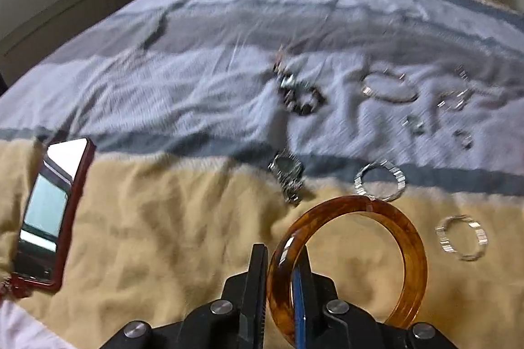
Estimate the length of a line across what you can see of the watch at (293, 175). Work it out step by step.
True size ≈ 2.2 cm
Edge pixels: (278, 183), (303, 170)
Apparent size = √((303 - 278)² + (183 - 170)²) = 28 px
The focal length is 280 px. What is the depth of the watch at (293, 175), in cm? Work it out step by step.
Depth = focal length · true size / apparent size = 280 · 2.2 / 28 = 22.0 cm
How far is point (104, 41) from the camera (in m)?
0.431
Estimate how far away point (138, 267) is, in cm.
16.8
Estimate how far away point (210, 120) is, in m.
0.248
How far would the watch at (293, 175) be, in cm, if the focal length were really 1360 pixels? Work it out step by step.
Depth = focal length · true size / apparent size = 1360 · 2.2 / 28 = 106.9 cm
